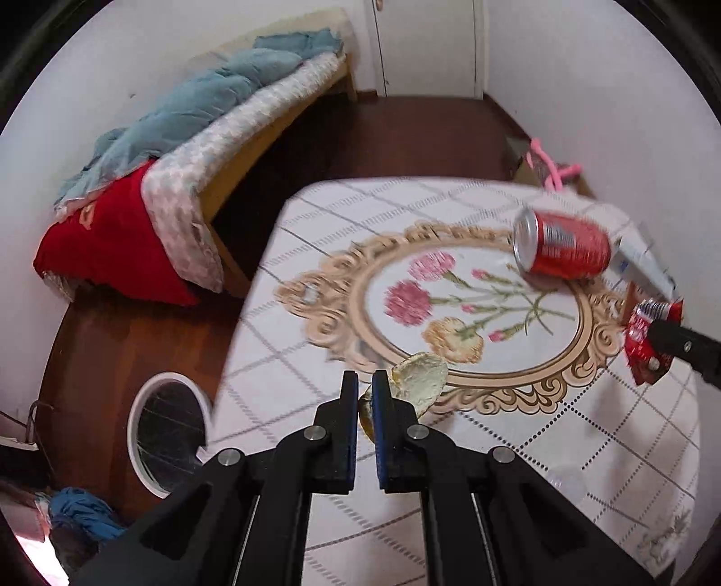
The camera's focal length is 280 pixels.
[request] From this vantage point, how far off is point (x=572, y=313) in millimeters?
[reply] roughly 224 millimeters
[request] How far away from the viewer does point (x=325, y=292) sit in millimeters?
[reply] roughly 276 millimeters
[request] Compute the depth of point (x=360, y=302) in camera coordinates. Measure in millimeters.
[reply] roughly 264 millimeters
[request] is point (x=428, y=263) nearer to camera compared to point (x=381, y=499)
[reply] no
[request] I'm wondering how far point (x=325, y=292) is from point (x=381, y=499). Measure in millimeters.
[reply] roughly 197 millimeters
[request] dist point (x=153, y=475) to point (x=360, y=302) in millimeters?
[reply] roughly 517 millimeters
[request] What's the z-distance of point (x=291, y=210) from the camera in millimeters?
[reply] roughly 362 millimeters
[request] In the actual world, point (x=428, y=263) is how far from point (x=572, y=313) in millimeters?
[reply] roughly 165 millimeters
